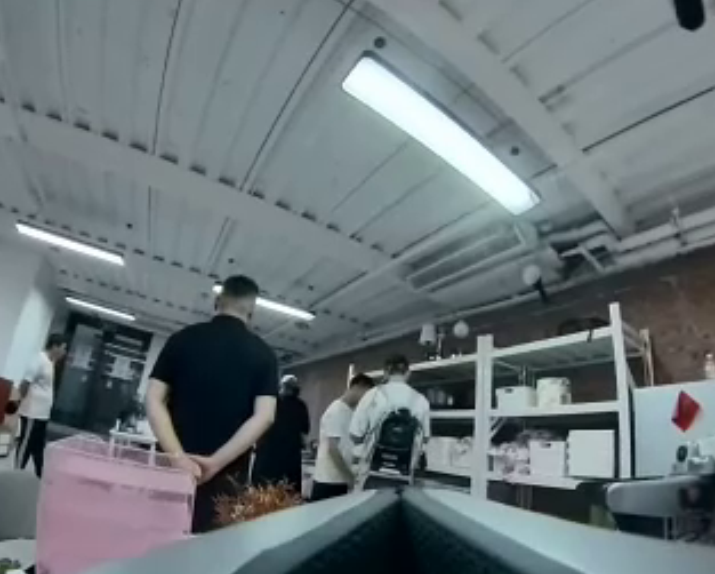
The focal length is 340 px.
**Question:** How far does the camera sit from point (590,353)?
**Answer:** Its depth is about 2.06m.

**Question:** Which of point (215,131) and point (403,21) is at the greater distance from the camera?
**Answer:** That's point (215,131).

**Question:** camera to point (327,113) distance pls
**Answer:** Estimated at 2.02m.

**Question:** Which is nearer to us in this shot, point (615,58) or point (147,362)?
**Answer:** Pretty sure it's point (615,58).

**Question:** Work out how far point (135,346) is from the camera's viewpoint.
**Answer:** The depth is 5.77m.

